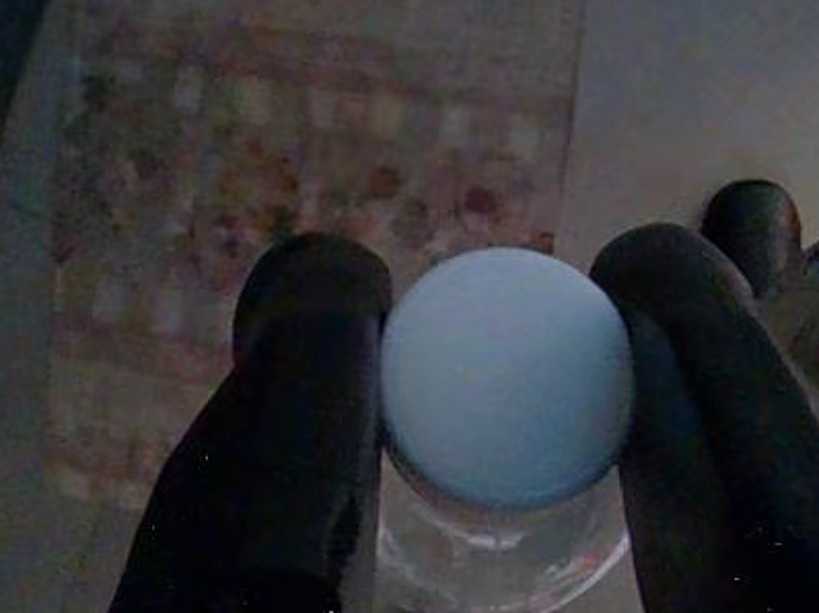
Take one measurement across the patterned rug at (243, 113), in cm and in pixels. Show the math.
True span ≈ 40.2 cm
Edge pixels: (66, 103), (567, 134)
Apparent span = √((567 − 66)² + (134 − 103)²) = 502 px
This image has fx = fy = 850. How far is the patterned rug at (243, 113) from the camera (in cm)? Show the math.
Depth = focal length × true span ÷ apparent span = 850 × 40.2 ÷ 502 = 68.1 cm
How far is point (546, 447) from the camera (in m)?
0.079
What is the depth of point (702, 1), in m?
0.609
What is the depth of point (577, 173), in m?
0.632
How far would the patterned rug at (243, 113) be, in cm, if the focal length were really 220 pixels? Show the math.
Depth = focal length × true span ÷ apparent span = 220 × 40.2 ÷ 502 = 17.6 cm
